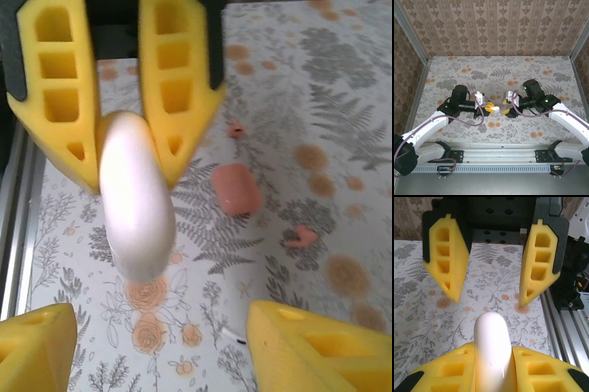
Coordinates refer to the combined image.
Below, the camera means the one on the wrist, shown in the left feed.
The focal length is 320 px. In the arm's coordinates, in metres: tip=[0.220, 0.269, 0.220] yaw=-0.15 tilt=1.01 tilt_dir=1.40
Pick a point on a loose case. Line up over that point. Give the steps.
Loose case: pixel (237, 188)
Spot straight below the gripper: (155, 369)
Gap right in the picture ≈ 0.090 m
Gap up in the picture ≈ 0.167 m
Picture right, in the arm's axes = (cos(yaw), sin(yaw)) = (cos(-0.15), sin(-0.15)) = (0.989, -0.149)
Picture up, in the arm's axes = (-sin(yaw), cos(yaw)) = (0.149, 0.989)
Move = gap right × picture right + gap up × picture up = 0.090 × (0.989, -0.149) + 0.167 × (0.149, 0.989) = (0.114, 0.152) m
Goal = tip + move = (0.220, 0.269) + (0.114, 0.152) = (0.334, 0.421) m
Length of the move = √(0.114² + 0.152²) = 0.190 m
Lined up before moving (within 0.02 m)? 0.190 ≥ 0.02, so no
